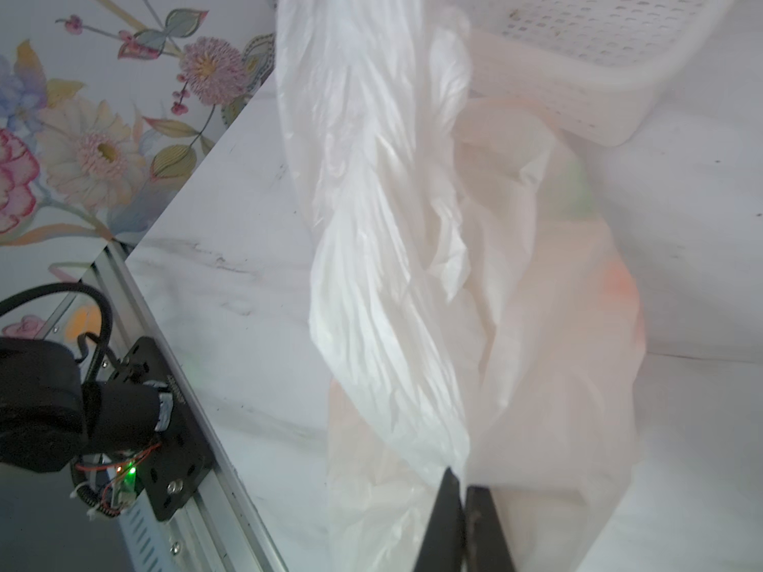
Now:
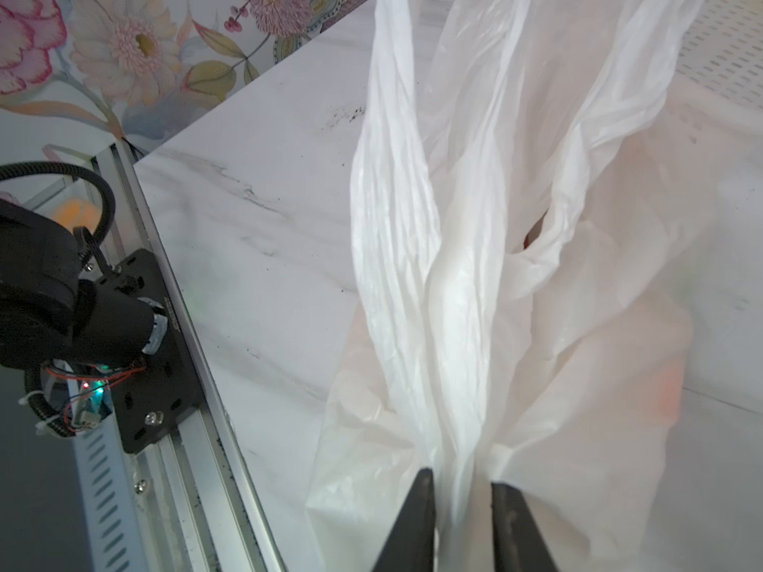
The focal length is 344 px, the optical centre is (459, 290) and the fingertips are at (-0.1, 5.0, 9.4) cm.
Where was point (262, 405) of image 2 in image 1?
[262, 454]
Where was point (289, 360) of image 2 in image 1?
[278, 408]
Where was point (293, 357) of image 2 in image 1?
[281, 404]
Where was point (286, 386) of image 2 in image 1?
[279, 432]
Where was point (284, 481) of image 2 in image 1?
[292, 519]
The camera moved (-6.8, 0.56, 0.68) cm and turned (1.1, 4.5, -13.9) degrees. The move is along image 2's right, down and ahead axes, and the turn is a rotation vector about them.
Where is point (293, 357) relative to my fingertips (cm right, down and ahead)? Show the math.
Same point in image 1: (281, 404)
Lens distortion: small
Without the rotation = (281, 404) rotated by (-1.1, -4.5, 13.9) degrees = (220, 365)
Disparity in x = 220 - 293 = -73 px
Pixels from centre = 220 - 459 = -239 px
Depth = (focal length * move right - pixels from centre * move ahead) / disparity = (344 * (-6.8) - (-239) * 0.68) / (-73) = (-2339.2 - (-162.52)) / (-73) = -2176.68 / (-73) = 29.8 cm
Right of the camera ~ -14.5 cm
Down from the camera ~ 5.5 cm
From the fingertips = (right, down, depth) - fingertips = (-14.5, 5.5, 29.8) - (-0.1, 5.0, 9.4) = (-14.4, 0.5, 20.4) cm
Is that point where the fingertips would close? no
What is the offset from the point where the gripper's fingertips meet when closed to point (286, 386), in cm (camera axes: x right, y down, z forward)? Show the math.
Same point in image 1: (279, 432)
Lens distortion: small
Without the rotation = (279, 432) rotated by (-1.1, -4.5, 13.9) degrees = (210, 393)
Disparity in x = 210 - 286 = -76 px
Pixels from centre = 210 - 459 = -249 px
Depth = (focal length * move right - pixels from centre * move ahead) / disparity = (344 * (-6.8) - (-249) * 0.68) / (-76) = (-2339.2 - (-169.32)) / (-76) = -2169.88 / (-76) = 28.6 cm
Right of the camera ~ -14.4 cm
Down from the camera ~ 7.5 cm
From the fingertips = (right, down, depth) - fingertips = (-14.4, 7.5, 28.6) - (-0.1, 5.0, 9.4) = (-14.3, 2.5, 19.2) cm
Is that point where the fingertips would close? no
